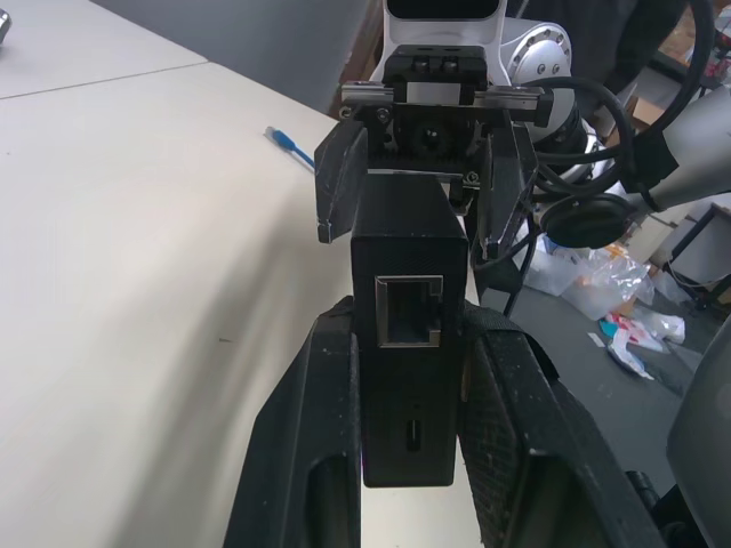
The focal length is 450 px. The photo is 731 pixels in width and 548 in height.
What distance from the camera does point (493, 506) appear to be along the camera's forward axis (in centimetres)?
6.8

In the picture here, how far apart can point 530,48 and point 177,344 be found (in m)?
0.251

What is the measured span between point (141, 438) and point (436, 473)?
12.2cm

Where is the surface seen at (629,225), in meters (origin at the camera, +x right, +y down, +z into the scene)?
(0.174, -0.033, 0.295)

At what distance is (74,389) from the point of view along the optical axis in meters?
0.165

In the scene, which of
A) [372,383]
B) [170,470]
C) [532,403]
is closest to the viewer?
[532,403]

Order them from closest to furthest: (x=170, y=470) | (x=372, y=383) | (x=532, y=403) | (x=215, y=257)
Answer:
(x=532, y=403)
(x=372, y=383)
(x=170, y=470)
(x=215, y=257)

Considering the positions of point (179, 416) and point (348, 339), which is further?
point (179, 416)

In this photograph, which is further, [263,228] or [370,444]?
[263,228]

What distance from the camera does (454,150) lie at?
0.556 ft

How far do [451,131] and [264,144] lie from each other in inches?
12.75

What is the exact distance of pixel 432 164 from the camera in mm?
171

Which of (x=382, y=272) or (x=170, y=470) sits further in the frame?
(x=170, y=470)

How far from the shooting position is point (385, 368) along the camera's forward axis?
0.083 metres

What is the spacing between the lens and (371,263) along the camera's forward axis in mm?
77

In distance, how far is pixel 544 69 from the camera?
0.269 meters

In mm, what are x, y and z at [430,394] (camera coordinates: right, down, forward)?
(12, 22, 84)

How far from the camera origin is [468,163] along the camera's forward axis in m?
0.168

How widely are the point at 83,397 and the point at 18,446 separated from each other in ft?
0.083

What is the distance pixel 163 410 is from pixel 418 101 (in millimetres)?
156

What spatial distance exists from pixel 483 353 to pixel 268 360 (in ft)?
0.540

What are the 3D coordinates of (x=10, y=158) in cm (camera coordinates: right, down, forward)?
(-20.5, -6.8, 25.6)

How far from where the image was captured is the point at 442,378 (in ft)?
0.271
